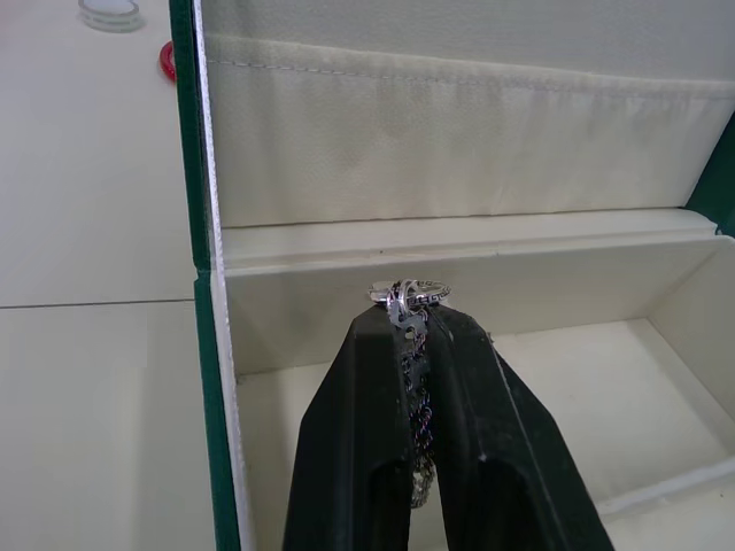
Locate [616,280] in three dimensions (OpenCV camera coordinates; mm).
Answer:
(105, 2, 190)

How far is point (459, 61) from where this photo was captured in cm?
13.9

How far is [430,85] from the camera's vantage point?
0.139 m

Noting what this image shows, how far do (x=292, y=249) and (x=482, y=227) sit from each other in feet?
0.235

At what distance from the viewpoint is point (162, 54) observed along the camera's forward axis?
0.330 meters

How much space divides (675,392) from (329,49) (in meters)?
0.206

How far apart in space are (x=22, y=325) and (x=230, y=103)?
0.404ft

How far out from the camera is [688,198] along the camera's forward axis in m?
0.207

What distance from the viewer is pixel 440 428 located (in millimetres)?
73

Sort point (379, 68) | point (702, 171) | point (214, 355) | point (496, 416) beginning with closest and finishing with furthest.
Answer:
point (496, 416)
point (214, 355)
point (379, 68)
point (702, 171)

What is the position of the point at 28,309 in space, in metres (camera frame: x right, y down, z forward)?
(-0.133, 0.013, 0.176)

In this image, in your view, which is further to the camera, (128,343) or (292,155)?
(128,343)

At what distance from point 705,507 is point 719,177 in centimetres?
13.6

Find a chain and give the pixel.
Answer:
(408, 294)

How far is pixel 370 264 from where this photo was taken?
14.2cm

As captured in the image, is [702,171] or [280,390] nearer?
[280,390]

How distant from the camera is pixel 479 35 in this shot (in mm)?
137

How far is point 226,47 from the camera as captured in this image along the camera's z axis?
11.7 cm
